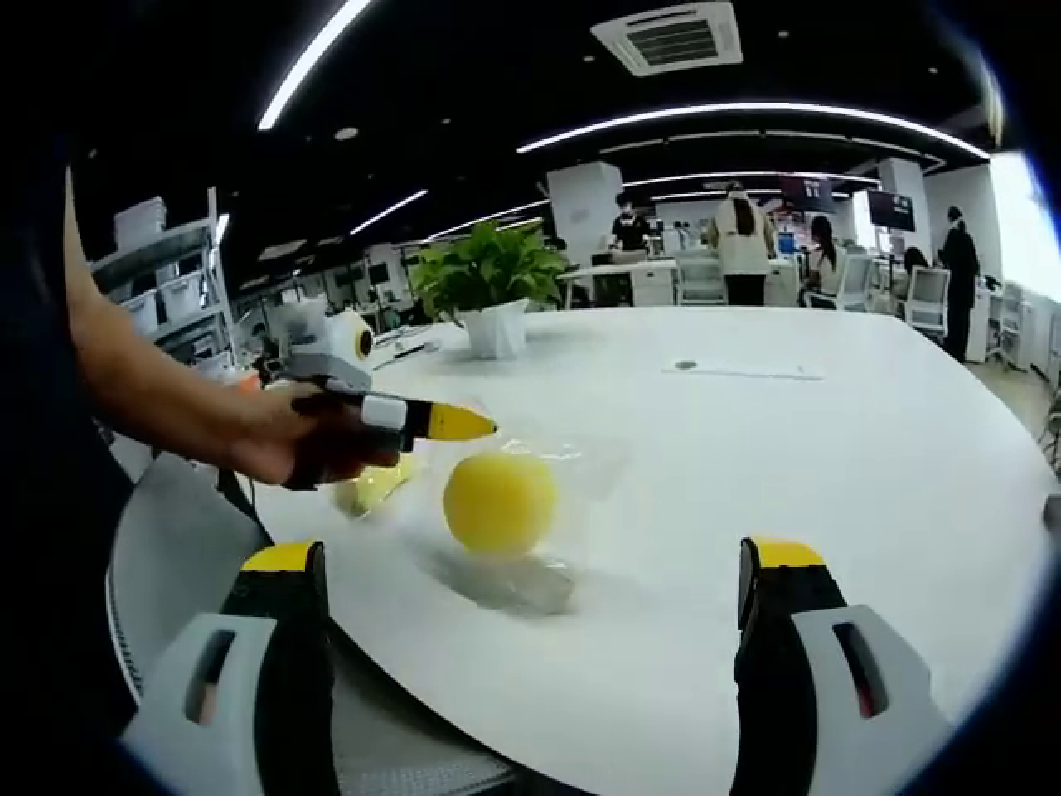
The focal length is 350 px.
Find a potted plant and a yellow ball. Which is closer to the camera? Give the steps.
Potted plant: pixel (488, 274), depth: about 66.9 cm
Yellow ball: pixel (499, 501), depth: about 24.0 cm
Compare the depths: 24.0 < 66.9
Answer: yellow ball
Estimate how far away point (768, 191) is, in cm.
435.5
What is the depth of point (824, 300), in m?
1.746
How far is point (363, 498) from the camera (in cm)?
35.2
